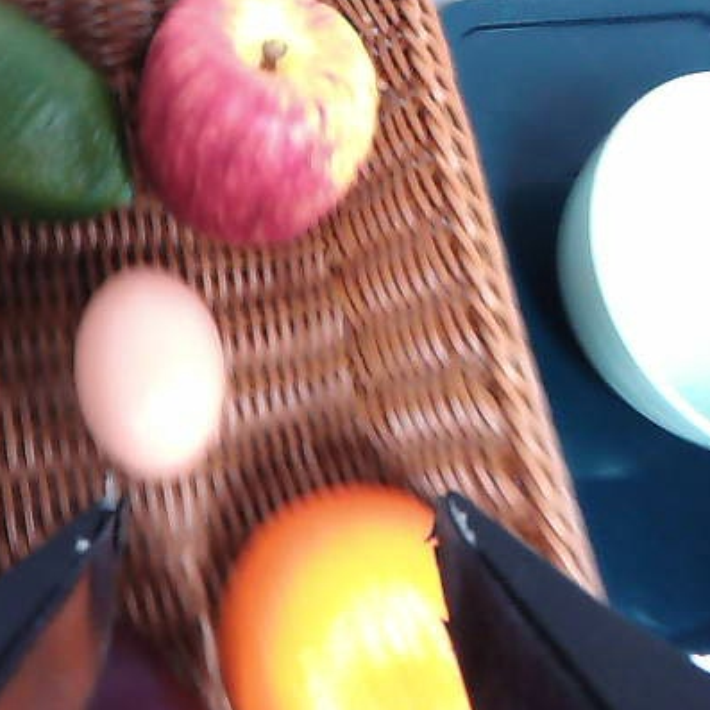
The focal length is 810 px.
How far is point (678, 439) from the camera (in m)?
0.325
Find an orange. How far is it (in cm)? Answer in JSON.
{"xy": [338, 660], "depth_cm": 20.4}
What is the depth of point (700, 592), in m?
0.310
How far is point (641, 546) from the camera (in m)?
0.308
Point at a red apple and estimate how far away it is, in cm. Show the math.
Position in the image: (258, 101)
Endpoints: (141, 86), (370, 143)
Span in pixels = √((370 - 141)² + (143 - 86)²) = 236 px
True span ≈ 6.7 cm
Distance = focal length × true span / span in pixels = 810 × 6.7 / 236 = 23.0 cm
